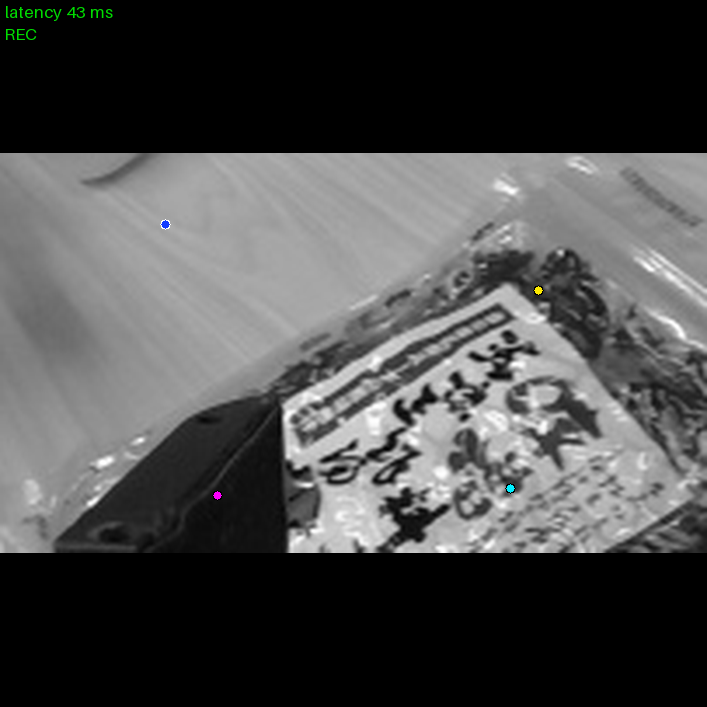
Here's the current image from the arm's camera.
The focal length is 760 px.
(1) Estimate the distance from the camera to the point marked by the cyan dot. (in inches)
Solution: 7.9
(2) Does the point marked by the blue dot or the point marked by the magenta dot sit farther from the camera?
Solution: point marked by the blue dot
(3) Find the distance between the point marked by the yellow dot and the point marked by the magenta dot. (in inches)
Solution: 7.2
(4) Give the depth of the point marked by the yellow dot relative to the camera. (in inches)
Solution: 9.6
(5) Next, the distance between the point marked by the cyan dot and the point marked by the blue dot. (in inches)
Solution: 8.9
